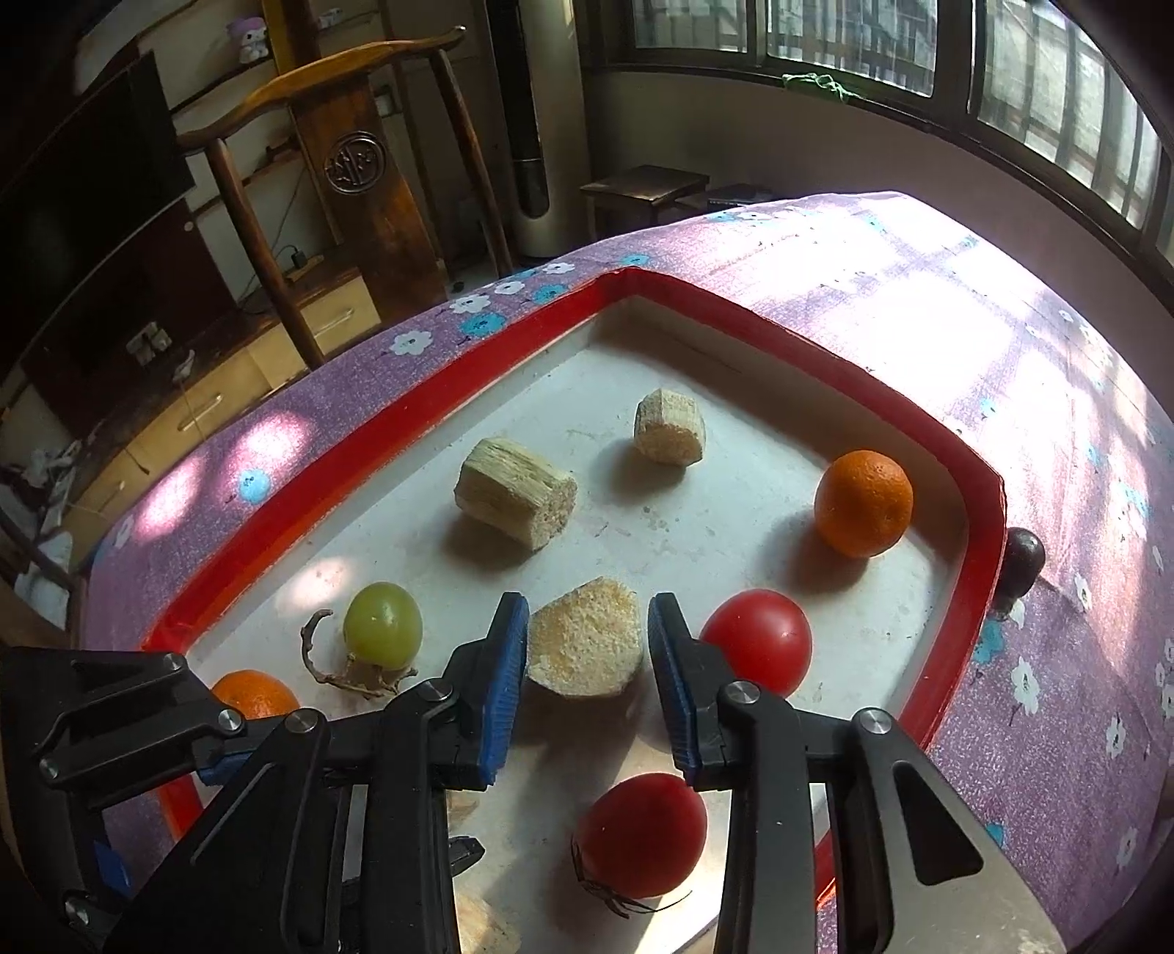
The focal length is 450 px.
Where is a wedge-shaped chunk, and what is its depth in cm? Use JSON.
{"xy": [588, 646], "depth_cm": 10.0}
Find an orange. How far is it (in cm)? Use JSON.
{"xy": [864, 503], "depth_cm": 12.0}
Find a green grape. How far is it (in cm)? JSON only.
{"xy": [384, 624], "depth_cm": 11.7}
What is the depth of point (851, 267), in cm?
25.8
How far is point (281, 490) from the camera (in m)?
0.14
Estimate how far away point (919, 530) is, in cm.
14.0
